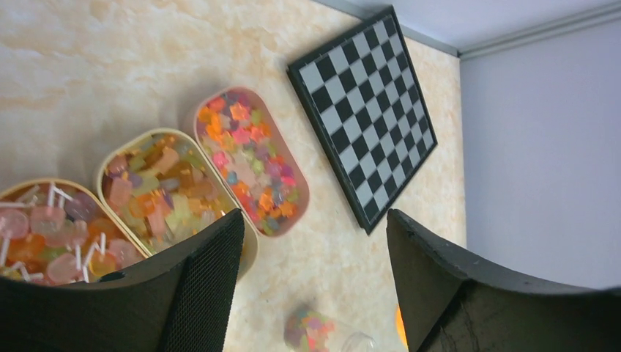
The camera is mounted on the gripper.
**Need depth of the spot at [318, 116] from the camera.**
47.8 centimetres.

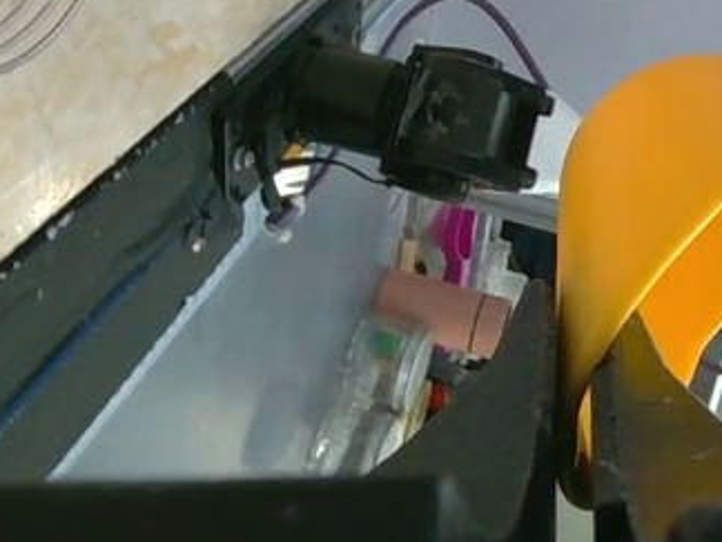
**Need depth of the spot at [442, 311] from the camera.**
103.5 centimetres.

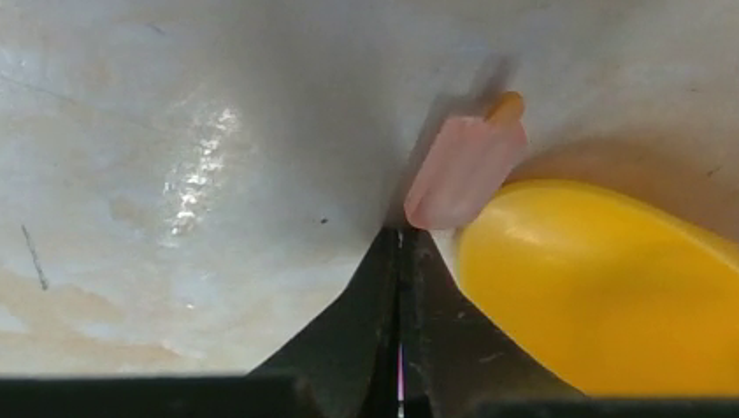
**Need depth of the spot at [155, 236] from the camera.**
13.3 centimetres.

